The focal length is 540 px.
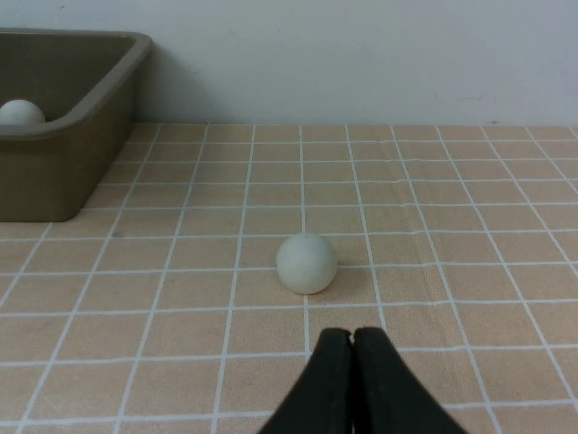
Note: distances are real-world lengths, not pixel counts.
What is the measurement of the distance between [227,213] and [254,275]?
3.28 inches

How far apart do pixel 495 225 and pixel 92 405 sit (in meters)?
0.304

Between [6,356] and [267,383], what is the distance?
15.0 cm

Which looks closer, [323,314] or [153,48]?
[323,314]

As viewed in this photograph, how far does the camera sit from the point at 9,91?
0.551 meters

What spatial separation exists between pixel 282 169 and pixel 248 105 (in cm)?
10.9

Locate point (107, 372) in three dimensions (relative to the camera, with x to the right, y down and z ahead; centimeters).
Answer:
(-9.9, 8.5, 30.8)

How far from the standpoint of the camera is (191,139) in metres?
0.555

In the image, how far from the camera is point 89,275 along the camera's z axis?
38.0 centimetres

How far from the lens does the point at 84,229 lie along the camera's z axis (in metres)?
0.424

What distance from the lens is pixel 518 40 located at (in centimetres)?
52.1

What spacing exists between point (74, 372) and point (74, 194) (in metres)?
0.157

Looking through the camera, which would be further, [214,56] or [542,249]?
[214,56]

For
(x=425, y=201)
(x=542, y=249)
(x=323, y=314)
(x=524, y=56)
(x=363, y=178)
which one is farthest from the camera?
(x=524, y=56)

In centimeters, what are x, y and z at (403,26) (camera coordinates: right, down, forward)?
(10.9, -18.1, 51.8)

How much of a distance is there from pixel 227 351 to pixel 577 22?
45.0 centimetres

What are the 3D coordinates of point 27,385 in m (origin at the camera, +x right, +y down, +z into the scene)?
(-0.139, 0.090, 0.304)

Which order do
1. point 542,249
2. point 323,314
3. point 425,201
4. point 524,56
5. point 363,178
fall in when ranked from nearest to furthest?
point 323,314, point 542,249, point 425,201, point 363,178, point 524,56

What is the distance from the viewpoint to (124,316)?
34.6 cm

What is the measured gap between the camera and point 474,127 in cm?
57.3

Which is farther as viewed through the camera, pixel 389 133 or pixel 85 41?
pixel 389 133

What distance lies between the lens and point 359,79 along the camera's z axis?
0.552 metres

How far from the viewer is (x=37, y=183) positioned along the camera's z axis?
39.7 cm
